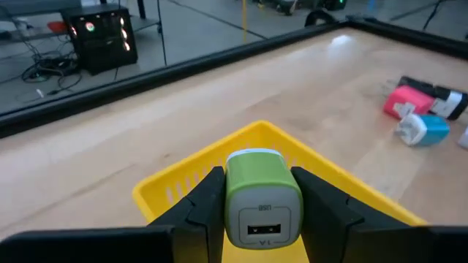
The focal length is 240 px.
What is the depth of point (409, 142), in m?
0.262
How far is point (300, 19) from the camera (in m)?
3.642
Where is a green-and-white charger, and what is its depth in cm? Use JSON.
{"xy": [261, 203], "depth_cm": 8.5}
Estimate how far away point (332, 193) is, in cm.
7.7
